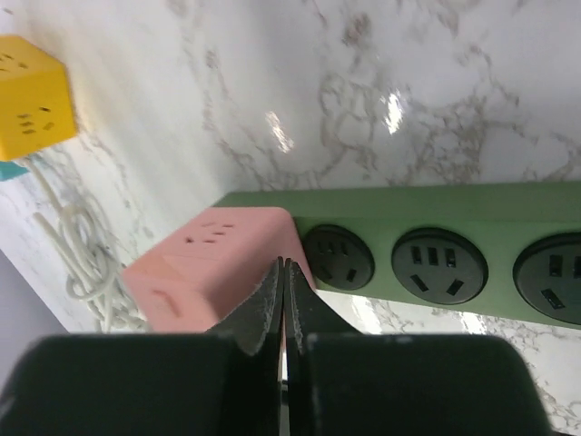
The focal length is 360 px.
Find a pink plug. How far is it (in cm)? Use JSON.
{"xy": [208, 263], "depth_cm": 14.0}
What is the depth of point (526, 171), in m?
0.134
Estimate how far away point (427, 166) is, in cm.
15.3
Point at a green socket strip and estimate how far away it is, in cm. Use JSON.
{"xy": [436, 208], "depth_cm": 13.9}
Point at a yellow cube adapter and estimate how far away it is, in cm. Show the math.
Position in the image: (32, 96)
Edge pixels: (39, 48), (39, 150)
Size in the image = 150 - 48 = 102 px
Actual size ≈ 7.2 cm
Distance from the camera = focal length · actual size / size in the image = 360 · 7.2 / 102 = 25.4 cm
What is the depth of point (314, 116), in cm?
16.9
